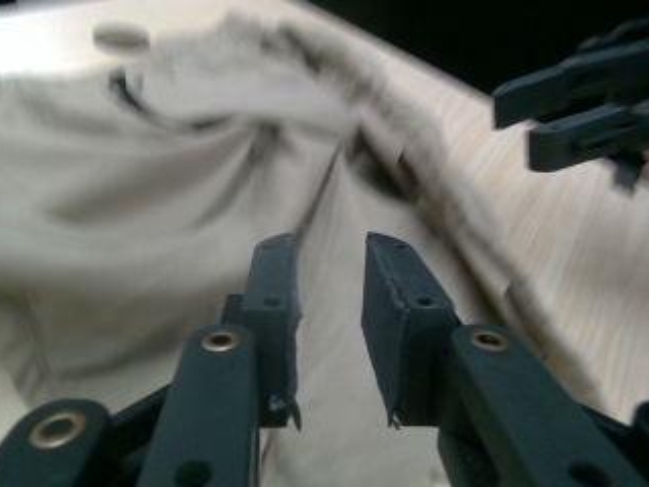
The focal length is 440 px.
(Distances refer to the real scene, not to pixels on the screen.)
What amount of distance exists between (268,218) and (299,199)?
0.024m

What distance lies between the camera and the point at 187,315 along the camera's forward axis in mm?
208

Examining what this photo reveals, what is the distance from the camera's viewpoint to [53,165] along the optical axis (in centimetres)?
22.4

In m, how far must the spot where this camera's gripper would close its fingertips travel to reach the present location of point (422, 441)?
0.139

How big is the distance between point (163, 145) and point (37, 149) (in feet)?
0.219

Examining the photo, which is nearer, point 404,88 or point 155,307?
point 155,307

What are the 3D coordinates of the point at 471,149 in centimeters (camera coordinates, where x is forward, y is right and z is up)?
(41.1, 13.3, 8.6)

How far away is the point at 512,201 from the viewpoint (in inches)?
14.64

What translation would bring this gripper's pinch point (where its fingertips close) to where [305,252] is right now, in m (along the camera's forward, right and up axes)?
(0.144, -0.012, 0.002)

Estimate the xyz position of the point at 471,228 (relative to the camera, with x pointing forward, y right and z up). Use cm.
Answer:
(30.6, 9.8, 1.0)

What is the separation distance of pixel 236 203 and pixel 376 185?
4.35 inches

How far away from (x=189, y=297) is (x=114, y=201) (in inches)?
2.81

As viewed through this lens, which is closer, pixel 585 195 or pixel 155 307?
pixel 155 307

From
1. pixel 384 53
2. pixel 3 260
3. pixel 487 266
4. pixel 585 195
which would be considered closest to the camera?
pixel 3 260

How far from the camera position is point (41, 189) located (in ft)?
0.709

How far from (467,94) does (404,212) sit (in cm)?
24.2

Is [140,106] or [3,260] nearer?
[3,260]

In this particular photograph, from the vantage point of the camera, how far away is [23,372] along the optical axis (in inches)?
6.95

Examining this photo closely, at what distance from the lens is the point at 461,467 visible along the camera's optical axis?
6.9 centimetres

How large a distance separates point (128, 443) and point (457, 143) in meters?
0.400

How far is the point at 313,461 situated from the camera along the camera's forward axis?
7.51 inches

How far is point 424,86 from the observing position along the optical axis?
1.554 ft

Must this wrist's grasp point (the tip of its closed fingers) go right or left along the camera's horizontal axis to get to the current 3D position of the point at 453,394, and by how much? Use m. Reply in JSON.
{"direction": "right", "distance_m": 0.021}

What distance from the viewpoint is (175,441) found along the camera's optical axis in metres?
0.050

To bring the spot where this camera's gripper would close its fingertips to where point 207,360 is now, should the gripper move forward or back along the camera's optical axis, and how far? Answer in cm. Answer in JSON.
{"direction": "back", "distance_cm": 5.0}

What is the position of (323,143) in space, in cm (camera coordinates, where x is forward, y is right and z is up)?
(29.3, -0.1, 6.7)

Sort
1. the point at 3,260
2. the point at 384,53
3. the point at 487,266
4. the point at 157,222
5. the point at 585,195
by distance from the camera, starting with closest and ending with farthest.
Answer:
the point at 3,260 < the point at 157,222 < the point at 487,266 < the point at 585,195 < the point at 384,53
